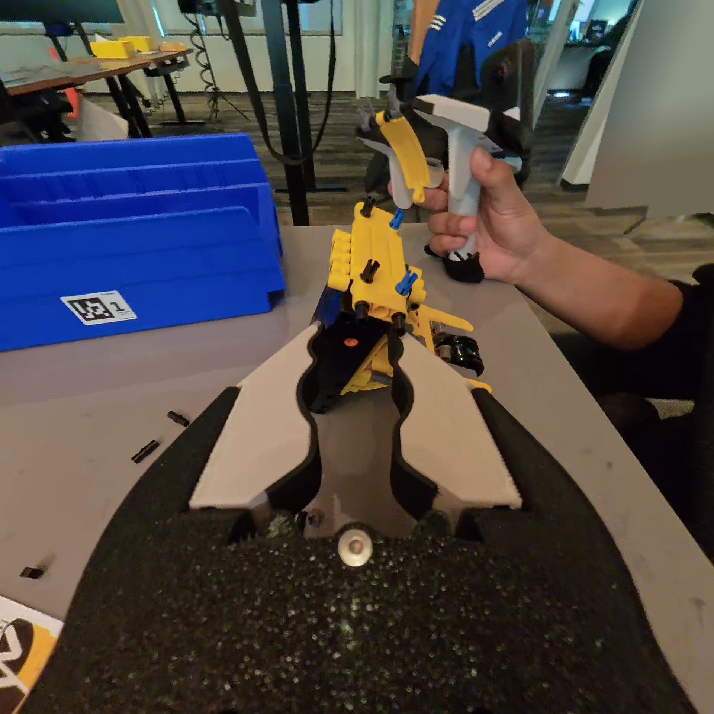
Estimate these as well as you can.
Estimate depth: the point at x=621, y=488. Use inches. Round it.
~7 inches
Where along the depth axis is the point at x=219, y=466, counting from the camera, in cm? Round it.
~7 centimetres
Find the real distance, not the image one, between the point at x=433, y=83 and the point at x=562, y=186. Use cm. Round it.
~145 centimetres
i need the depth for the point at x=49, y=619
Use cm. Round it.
~14 centimetres
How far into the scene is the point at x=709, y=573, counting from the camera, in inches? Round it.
~6 inches
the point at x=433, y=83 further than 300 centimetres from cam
no
